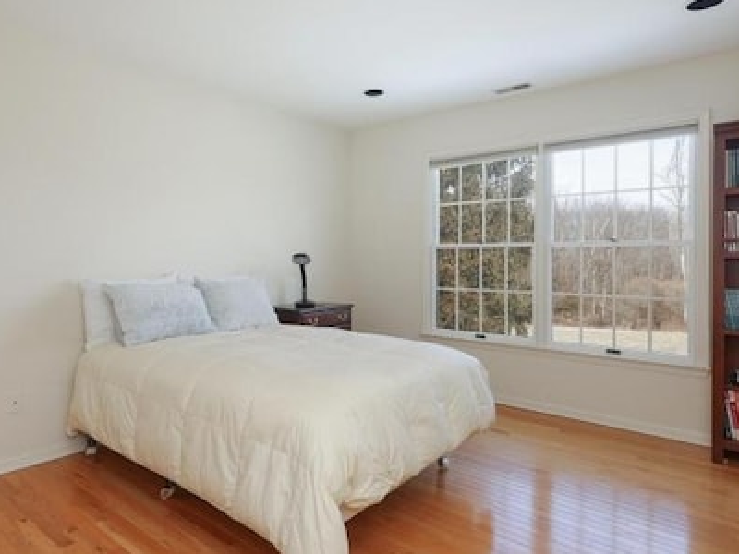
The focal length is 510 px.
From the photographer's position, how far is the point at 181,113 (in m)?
3.47

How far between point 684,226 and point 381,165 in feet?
7.91

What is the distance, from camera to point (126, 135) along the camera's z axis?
3131 mm

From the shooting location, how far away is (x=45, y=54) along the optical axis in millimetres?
2699

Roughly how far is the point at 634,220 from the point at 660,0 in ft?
4.97

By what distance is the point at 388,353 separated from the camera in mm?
2628

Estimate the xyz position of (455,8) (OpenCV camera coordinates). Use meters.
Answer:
(0.42, -1.36, 2.59)

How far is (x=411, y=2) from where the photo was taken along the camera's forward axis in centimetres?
251

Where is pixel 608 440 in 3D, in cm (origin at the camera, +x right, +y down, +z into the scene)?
(149, 103, 348)

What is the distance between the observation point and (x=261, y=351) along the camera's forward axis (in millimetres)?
2584

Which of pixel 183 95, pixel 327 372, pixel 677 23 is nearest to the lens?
pixel 327 372

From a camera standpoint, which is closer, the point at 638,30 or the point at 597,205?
the point at 638,30

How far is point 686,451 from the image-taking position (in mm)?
3345

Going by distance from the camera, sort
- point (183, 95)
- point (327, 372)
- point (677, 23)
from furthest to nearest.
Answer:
point (183, 95)
point (677, 23)
point (327, 372)

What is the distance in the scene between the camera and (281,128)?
4287 millimetres

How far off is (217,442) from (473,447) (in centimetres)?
178

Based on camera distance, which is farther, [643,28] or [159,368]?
[643,28]

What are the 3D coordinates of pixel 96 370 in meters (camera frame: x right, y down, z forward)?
(-1.50, 0.51, 2.68)

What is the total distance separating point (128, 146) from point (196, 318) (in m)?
1.21

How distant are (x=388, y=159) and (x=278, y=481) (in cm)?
348

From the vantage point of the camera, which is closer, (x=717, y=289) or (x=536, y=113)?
(x=717, y=289)

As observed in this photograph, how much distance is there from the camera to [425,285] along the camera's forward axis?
456 centimetres

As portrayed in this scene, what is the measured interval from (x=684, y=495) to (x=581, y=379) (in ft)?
3.90
